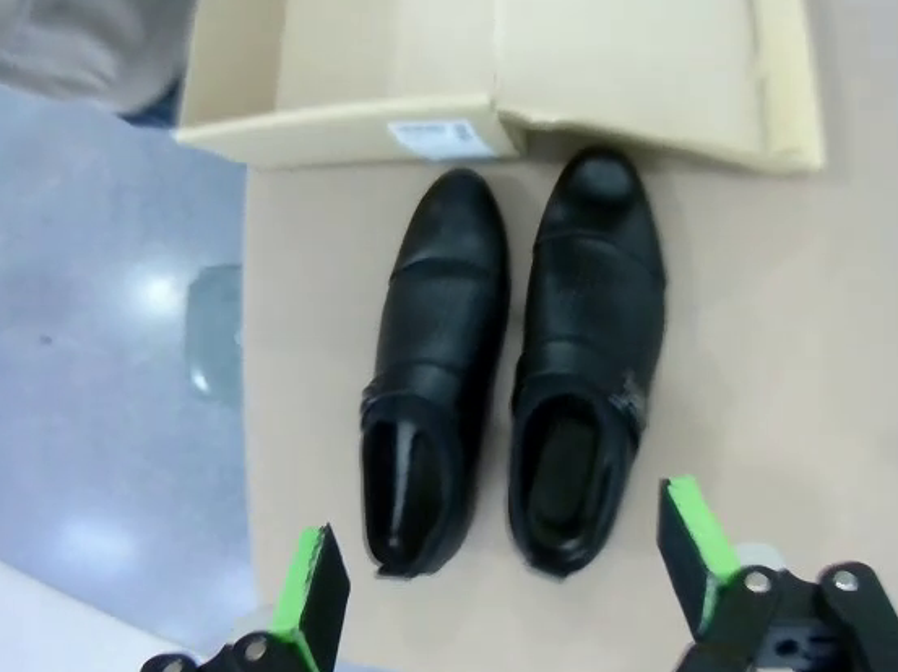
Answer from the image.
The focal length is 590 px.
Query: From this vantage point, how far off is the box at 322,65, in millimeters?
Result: Roughly 434 mm from the viewpoint.
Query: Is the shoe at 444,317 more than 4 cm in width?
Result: Yes
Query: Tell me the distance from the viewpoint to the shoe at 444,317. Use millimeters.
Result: About 362 mm from the camera.
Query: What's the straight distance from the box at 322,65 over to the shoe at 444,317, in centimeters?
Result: Looks like 24.4 cm.
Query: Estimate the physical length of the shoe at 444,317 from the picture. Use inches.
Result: Roughly 10.5 in at its longest.
